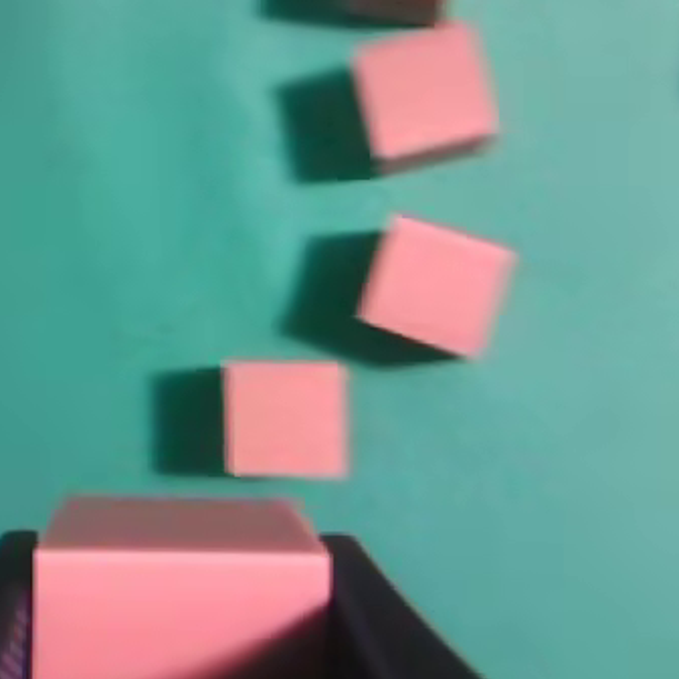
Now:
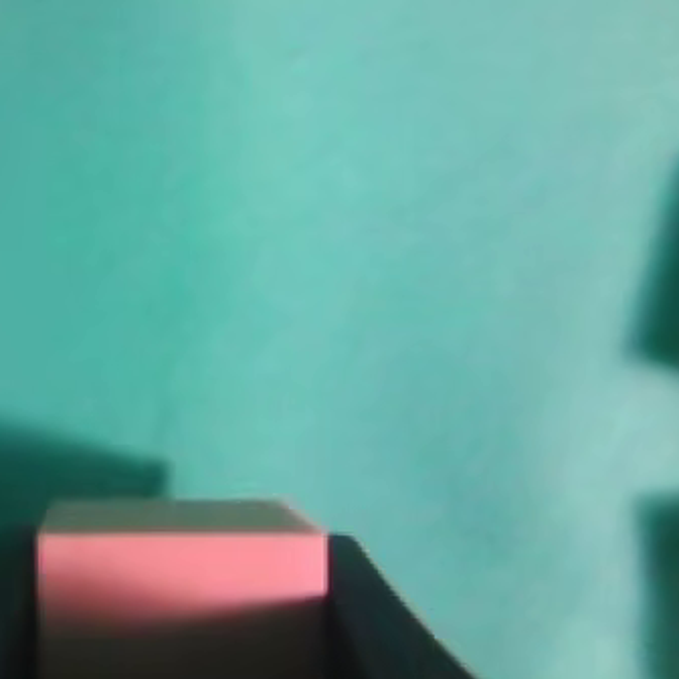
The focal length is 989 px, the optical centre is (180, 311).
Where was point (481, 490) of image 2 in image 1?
[228, 80]
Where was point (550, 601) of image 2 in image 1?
[265, 133]
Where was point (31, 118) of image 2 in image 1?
out of view
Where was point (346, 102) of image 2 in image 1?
out of view
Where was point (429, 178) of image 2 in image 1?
out of view
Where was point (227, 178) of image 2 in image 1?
out of view
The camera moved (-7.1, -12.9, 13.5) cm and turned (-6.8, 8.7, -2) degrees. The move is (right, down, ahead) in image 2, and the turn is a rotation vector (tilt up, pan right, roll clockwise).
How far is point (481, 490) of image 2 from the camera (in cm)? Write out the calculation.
In image 1: (228, 80)
Lens distortion: small
Corrected for the turn = (228, 80) rotated by (6.8, -8.7, 2) degrees = (87, -50)
Shift in y = -50 − 490 = -540 px
Pixels from centre = -50 − 311 = -361 px
Depth = (focal length × move down − pixels from centre × move ahead) ÷ shift = (989 × (-12.9) − (-361) × 13.5) ÷ (-540) = (-12758.1 − (-4873.5)) ÷ (-540) = -7884.6 ÷ (-540) = 14.6 cm
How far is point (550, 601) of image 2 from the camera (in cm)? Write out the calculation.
In image 1: (265, 133)
Lens distortion: small
Corrected for the turn = (265, 133) rotated by (6.8, -8.7, 2) degrees = (123, 9)
Shift in y = 9 − 601 = -592 px
Pixels from centre = 9 − 311 = -302 px
Depth = (focal length × move down − pixels from centre × move ahead) ÷ shift = (989 × (-12.9) − (-302) × 13.5) ÷ (-592) = (-12758.1 − (-4077)) ÷ (-592) = -8681.1 ÷ (-592) = 14.7 cm
